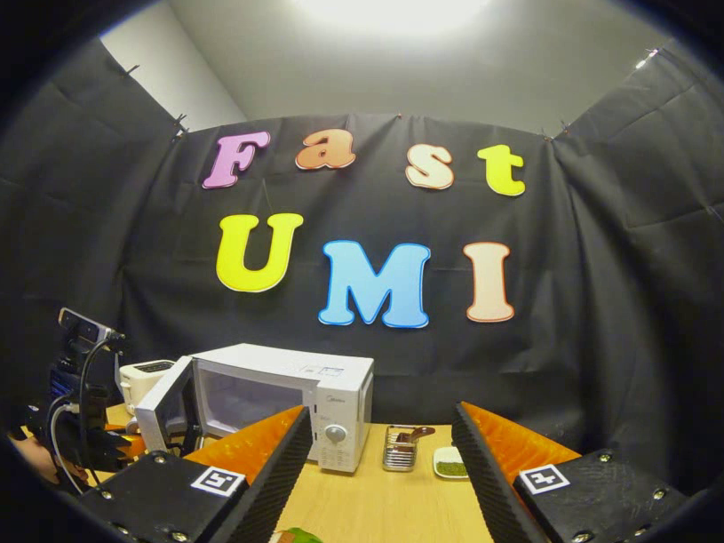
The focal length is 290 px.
Depth reading at the spot at <309, 177>? -> 101.3 cm
depth from camera for the microwave oven located at <309, 391> -> 49.6 cm
If I'm looking through this camera, how far away is the spot at <613, 278>? -> 64.2 cm
Estimate the camera's range to the spot at <418, 77>. -> 173.3 cm
How much distance separates the camera from the spot at <608, 387>? -> 54.8 cm
